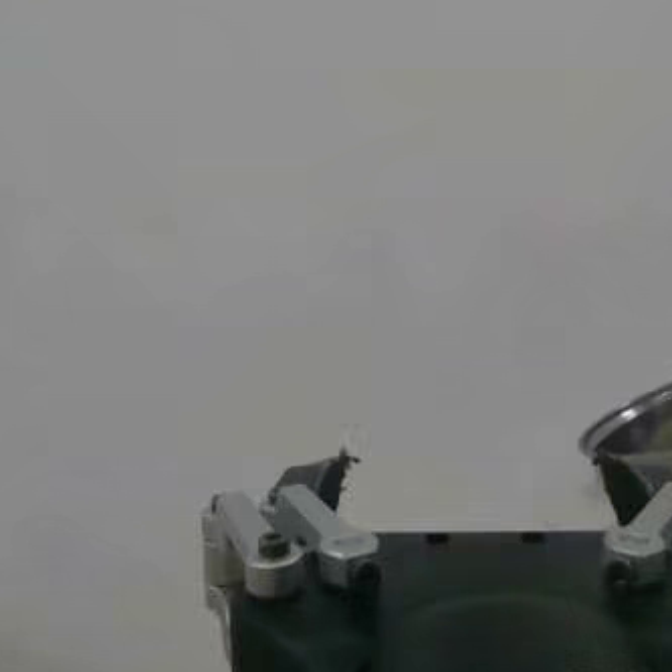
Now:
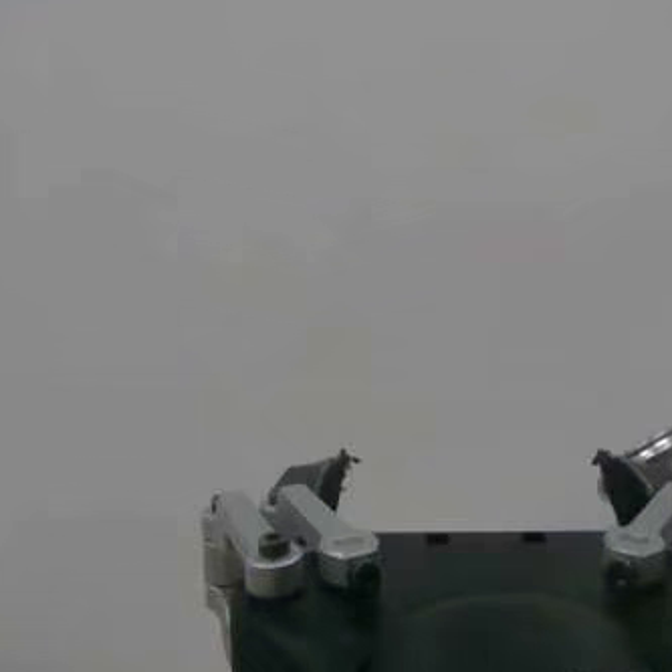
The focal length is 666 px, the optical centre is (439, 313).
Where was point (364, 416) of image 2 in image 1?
[351, 377]
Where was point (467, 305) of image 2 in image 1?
[455, 269]
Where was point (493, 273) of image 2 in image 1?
[482, 237]
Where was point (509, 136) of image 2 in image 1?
[501, 99]
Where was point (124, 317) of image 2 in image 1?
[112, 275]
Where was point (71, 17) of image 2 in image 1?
out of view
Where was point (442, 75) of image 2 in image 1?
[436, 36]
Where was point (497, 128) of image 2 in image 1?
[489, 91]
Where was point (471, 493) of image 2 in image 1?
[456, 455]
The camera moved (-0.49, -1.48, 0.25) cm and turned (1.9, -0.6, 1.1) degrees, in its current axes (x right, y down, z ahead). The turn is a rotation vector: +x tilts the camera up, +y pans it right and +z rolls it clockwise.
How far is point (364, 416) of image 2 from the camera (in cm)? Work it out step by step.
Match in image 1: (351, 377)
Lens distortion: small
With the camera's turn undone = (351, 377) rotated by (-1.9, 0.6, -1.1) degrees = (359, 401)
Disparity in y = 401 - 416 = -15 px
Pixels from centre = 401 - 313 = 88 px
Depth = (focal length * move down - pixels from centre * move ahead) / disparity = (666 * (-1.48) - 88 * 0.25) / (-15) = (-985.68 - 22) / (-15) = -1007.68 / (-15) = 67.2 cm
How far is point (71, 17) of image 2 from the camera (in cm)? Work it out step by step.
Match in image 1: out of view, so can't triangulate
Estimated depth ≈ 68.5 cm
